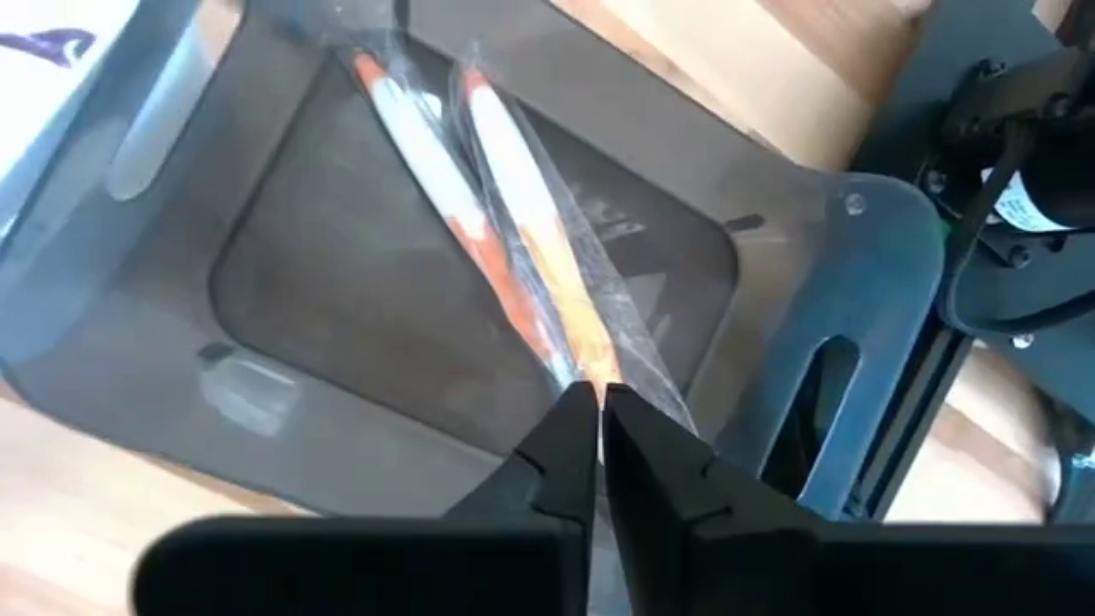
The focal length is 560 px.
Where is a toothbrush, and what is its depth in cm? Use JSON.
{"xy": [510, 161], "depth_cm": 18.8}
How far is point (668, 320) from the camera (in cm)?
22.3
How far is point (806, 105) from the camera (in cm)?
23.3
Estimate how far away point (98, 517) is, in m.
0.175
